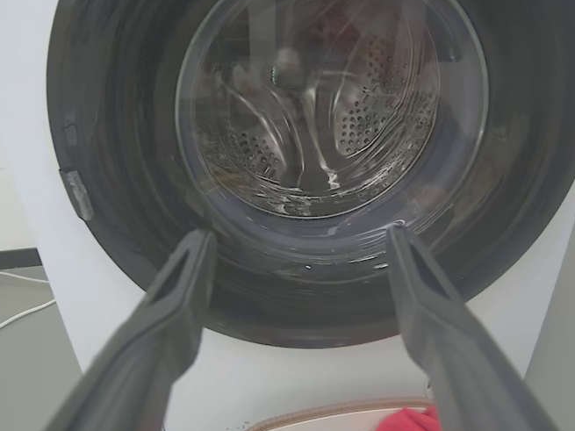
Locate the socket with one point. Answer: not in frame
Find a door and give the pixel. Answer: (111, 84)
